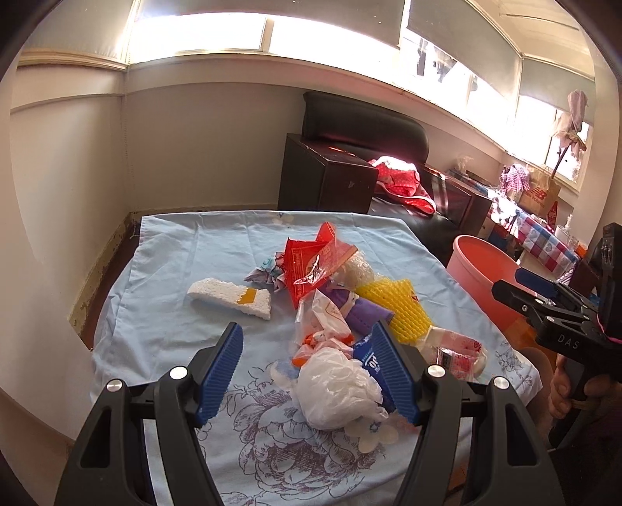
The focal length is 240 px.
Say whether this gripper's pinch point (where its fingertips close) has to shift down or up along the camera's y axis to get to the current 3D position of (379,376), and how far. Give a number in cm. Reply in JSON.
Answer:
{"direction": "down", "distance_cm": 6.0}

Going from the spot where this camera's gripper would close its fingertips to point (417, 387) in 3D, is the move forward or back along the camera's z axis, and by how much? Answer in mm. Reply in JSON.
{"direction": "back", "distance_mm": 63}

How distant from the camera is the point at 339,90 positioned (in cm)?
107.0

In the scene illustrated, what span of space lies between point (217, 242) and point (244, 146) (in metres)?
1.042

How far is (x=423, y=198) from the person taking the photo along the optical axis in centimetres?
97.3

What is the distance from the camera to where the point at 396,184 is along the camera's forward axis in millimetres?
1045

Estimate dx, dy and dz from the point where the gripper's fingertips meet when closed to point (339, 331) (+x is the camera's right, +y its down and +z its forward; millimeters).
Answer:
(28, 25, 77)

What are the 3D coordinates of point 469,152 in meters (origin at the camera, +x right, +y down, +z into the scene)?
(1.416, -0.982, 1.591)

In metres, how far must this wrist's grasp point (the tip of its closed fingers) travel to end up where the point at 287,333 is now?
0.120

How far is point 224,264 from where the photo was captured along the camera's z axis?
1.028 feet

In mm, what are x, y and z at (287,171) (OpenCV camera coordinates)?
(-109, -473, 1160)

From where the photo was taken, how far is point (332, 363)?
6.37 inches

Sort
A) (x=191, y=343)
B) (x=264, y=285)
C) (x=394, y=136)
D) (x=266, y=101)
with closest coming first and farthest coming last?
1. (x=191, y=343)
2. (x=264, y=285)
3. (x=266, y=101)
4. (x=394, y=136)

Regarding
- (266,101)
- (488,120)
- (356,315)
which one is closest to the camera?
(356,315)

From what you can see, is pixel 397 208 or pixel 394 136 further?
pixel 394 136

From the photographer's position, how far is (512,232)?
1198 mm

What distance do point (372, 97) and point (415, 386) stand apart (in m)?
1.514

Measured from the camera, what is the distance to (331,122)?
3.460ft

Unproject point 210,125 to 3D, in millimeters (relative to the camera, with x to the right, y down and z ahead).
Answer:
(-516, -727, 1032)

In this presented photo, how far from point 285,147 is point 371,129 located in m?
0.491

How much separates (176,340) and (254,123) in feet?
4.039

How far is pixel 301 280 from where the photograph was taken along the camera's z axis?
270mm

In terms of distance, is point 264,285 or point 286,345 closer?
point 286,345

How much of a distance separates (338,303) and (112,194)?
1.303m

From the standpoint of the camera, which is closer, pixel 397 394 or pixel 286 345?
pixel 397 394

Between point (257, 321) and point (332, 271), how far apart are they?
0.095 m

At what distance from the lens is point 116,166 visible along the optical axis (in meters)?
0.881
